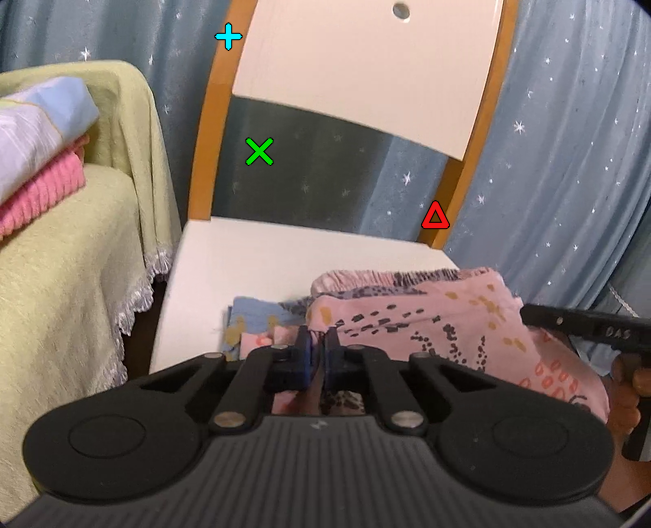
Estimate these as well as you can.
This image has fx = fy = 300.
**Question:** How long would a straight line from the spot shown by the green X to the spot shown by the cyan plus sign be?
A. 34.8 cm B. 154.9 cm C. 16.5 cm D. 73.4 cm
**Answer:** A

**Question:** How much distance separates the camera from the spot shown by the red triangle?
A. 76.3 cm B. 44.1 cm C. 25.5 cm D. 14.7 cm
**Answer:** B

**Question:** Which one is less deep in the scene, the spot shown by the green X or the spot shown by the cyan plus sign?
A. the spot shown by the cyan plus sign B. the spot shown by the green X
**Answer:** A

